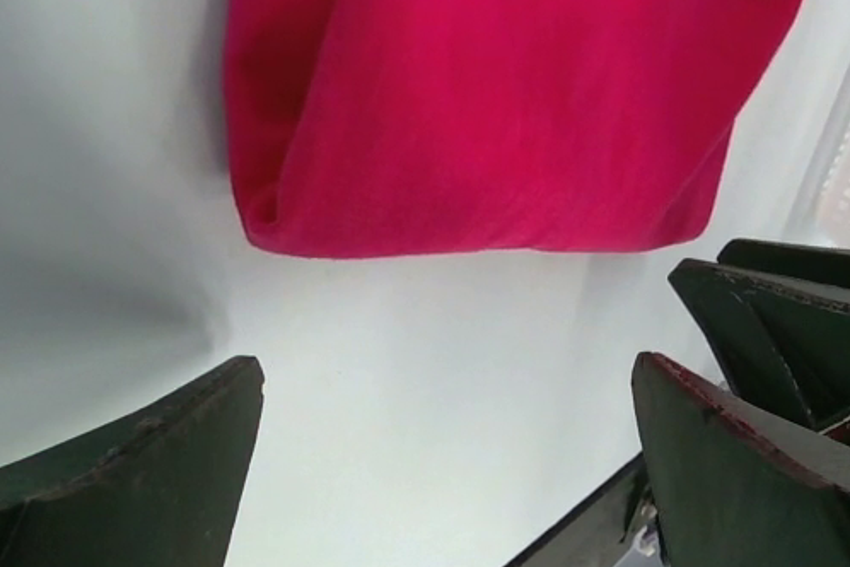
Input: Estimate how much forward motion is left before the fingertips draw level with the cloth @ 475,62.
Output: 4 centimetres
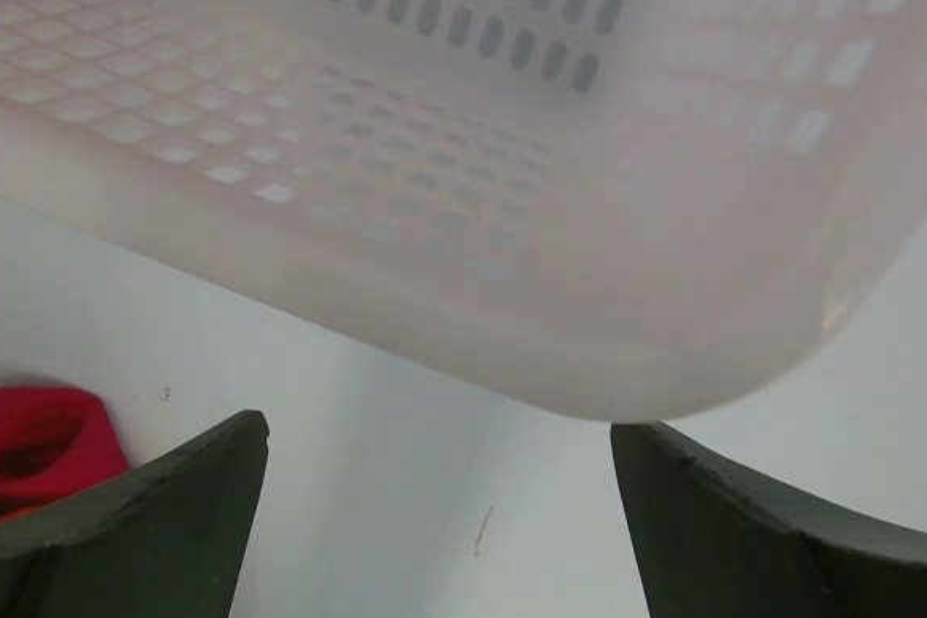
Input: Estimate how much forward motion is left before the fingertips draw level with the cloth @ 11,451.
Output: 5 centimetres
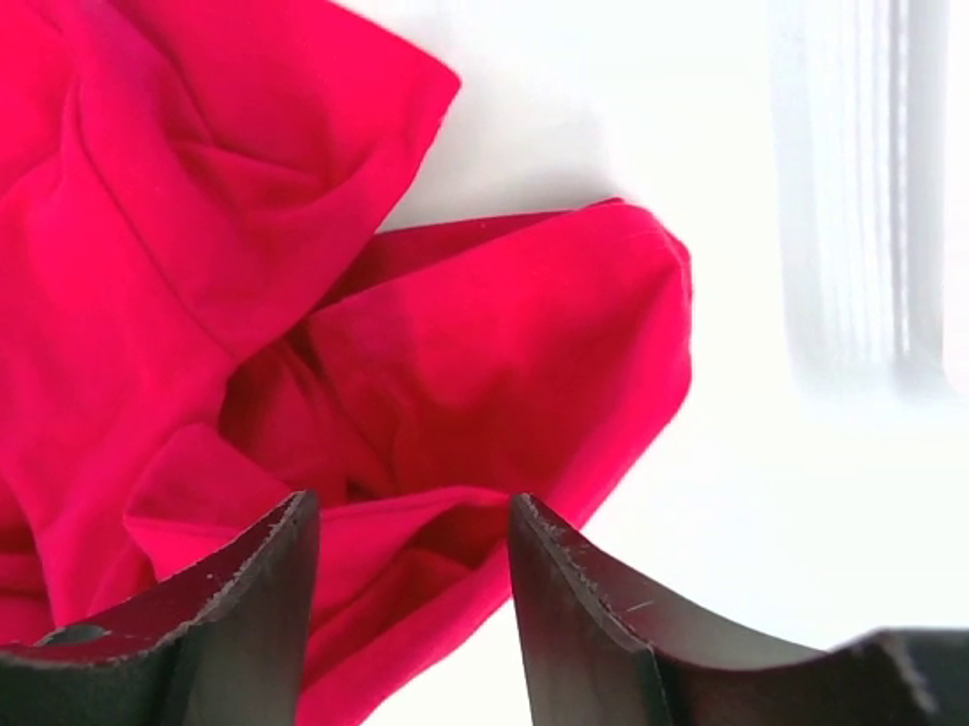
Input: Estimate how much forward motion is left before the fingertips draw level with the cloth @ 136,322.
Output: 7 centimetres
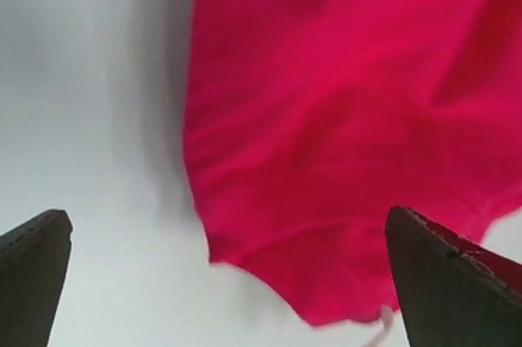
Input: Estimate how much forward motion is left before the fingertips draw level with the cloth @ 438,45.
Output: 8 centimetres
